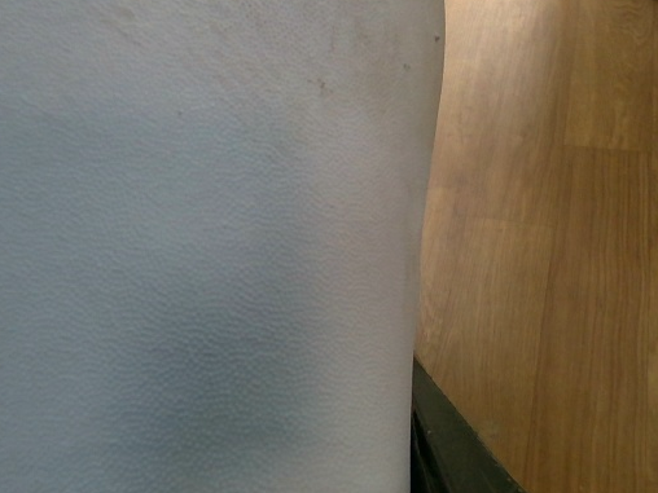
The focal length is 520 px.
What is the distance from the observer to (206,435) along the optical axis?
60mm

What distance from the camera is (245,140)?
6.3cm

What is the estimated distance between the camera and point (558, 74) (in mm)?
630

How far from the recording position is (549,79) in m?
0.63

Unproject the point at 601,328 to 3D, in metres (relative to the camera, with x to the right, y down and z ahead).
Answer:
(0.260, 0.078, 0.489)

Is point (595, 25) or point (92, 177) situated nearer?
point (92, 177)

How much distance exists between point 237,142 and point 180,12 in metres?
0.02

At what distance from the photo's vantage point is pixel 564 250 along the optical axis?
0.53 m

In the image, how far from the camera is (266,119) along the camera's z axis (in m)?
0.06

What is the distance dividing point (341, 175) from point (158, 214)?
0.075ft

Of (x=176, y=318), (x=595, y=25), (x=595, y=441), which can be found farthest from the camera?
(x=595, y=25)

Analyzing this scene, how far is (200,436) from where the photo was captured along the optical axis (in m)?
0.06

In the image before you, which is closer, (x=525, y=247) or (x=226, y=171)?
(x=226, y=171)

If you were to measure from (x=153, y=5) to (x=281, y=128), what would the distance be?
21 mm

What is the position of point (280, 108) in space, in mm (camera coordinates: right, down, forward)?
(-6, -17, 64)

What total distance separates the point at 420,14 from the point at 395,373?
5.1cm

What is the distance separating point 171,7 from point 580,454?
1.656 ft

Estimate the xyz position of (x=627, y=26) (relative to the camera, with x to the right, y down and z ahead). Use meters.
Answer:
(0.368, -0.272, 0.639)

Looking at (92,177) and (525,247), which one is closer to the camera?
(92,177)

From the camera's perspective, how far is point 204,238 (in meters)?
0.06

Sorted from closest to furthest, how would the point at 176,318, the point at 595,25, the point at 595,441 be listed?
the point at 176,318, the point at 595,441, the point at 595,25

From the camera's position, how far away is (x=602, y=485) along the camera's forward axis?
43.7 centimetres
